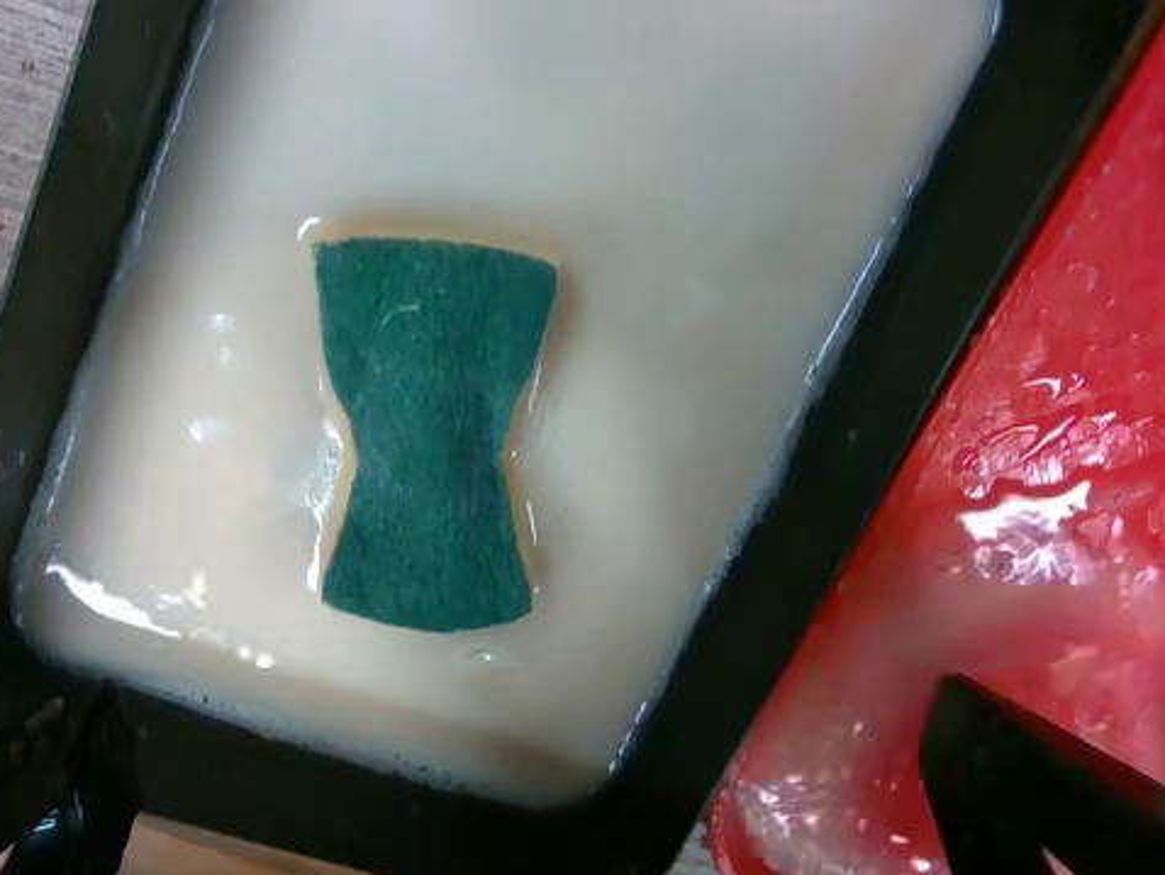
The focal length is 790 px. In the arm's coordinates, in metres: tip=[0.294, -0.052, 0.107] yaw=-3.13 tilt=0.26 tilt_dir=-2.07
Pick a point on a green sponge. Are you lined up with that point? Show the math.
Green sponge: at (437, 432)
Where the gripper would land: (474, 488)
Offset right in the picture ~ -0.009 m
Offset up in the picture ~ 0.015 m
Picture right, in the arm's axes = (cos(yaw), sin(yaw)) = (cos(-3.13), sin(-3.13)) = (-1.000, -0.012)
Picture up, in the arm's axes = (-sin(yaw), cos(yaw)) = (0.012, -1.000)
Move = offset right * picture right + offset up * picture up = -0.009 * (-1.000, -0.012) + 0.015 * (0.012, -1.000) = (0.009, -0.015) m
Goal = tip + move = (0.294, -0.052) + (0.009, -0.015) = (0.303, -0.067) m
Length of the move = sqrt(0.009**2 + (-0.015)**2) = 0.017 m
Lined up (within 0.02 m)? 0.017 < 0.02, so yes
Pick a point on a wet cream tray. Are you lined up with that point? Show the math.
Wet cream tray: at (773, 198)
Where the gripper would land: (474, 488)
Offset right in the picture ~ 0.076 m
Offset up in the picture ~ 0.069 m
Picture right, in the arm's axes = (cos(yaw), sin(yaw)) = (cos(-3.13), sin(-3.13)) = (-1.000, -0.012)
Picture up, in the arm's axes = (-sin(yaw), cos(yaw)) = (0.012, -1.000)
Move = offset right * picture right + offset up * picture up = 0.076 * (-1.000, -0.012) + 0.069 * (0.012, -1.000) = (-0.075, -0.070) m
Goal = tip + move = (0.294, -0.052) + (-0.075, -0.070) = (0.219, -0.122) m
Length of the move = sqrt((-0.075)**2 + (-0.070)**2) = 0.103 m
Lined up (within 0.02 m)? 0.103 >= 0.02, so no
